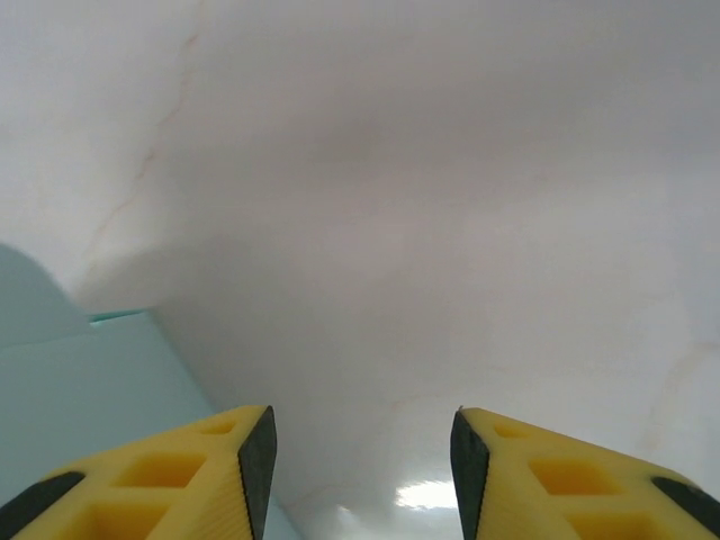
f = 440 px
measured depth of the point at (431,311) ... 19.5 centimetres
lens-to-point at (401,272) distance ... 19.6 centimetres
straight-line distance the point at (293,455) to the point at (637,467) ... 17.1 centimetres
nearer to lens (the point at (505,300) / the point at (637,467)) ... The point at (637,467)
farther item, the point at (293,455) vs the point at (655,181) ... The point at (293,455)
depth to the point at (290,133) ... 20.1 centimetres
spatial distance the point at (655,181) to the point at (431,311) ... 10.4 centimetres
